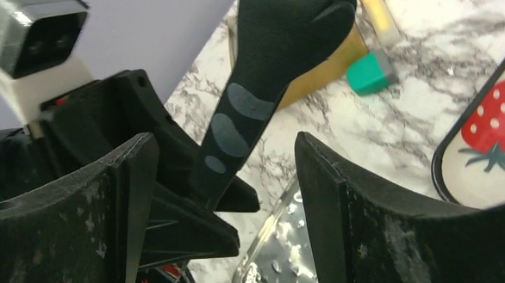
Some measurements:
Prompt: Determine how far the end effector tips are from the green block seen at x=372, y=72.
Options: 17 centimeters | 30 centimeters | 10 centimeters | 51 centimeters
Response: 30 centimeters

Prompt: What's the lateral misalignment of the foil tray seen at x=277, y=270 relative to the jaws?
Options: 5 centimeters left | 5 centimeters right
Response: 5 centimeters right

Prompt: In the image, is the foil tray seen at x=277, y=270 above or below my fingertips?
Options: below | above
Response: below

